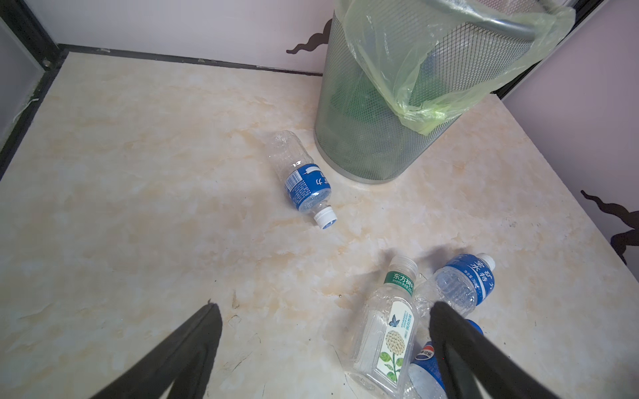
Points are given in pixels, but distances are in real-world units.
Input: Work out how far the spot at [535, 135] is from the spot at [404, 370].
Output: ~0.82 m
Input: Calculate the distance from the spot at [343, 102] to the spot at [222, 369].
Output: ~0.35 m
Input: The spot at [535, 135] closer than the spot at [404, 370]?
Output: no
Input: Going by depth from the camera, is the spot at [222, 369] the nearer one relative to the spot at [581, 120]?
Output: yes
Input: dist the spot at [76, 209] to the spot at [581, 120]?
Output: ~1.09 m
Input: Which is the closer of the two, the spot at [293, 93] or the spot at [76, 209]?
Output: the spot at [76, 209]
Input: What's the distance to the spot at [343, 102] from the camera position?
Output: ~0.32 m
